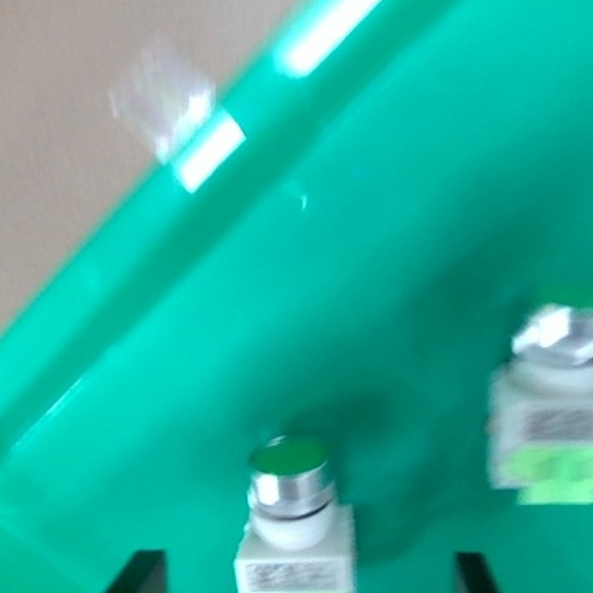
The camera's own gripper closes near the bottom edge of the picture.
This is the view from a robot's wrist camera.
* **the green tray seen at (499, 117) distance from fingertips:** 14 cm.
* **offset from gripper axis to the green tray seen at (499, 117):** Right by 5 cm; up by 12 cm.
